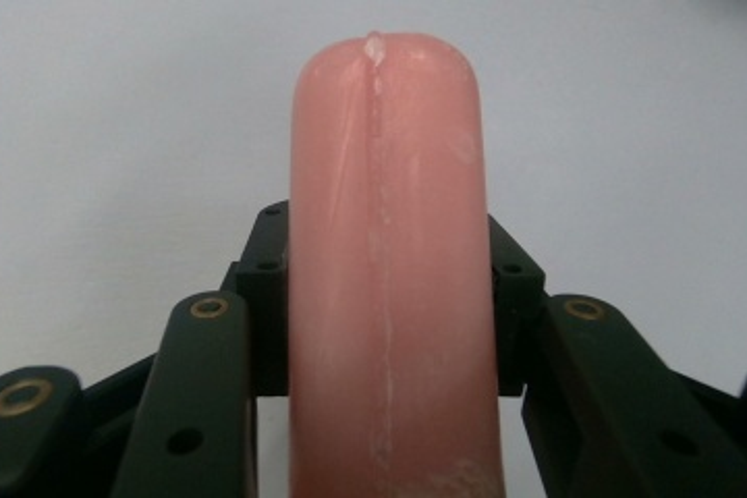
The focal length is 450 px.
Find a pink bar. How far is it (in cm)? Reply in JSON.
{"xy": [393, 335], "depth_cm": 6.8}
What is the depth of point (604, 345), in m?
0.07
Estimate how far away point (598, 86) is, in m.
0.18
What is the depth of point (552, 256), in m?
0.16
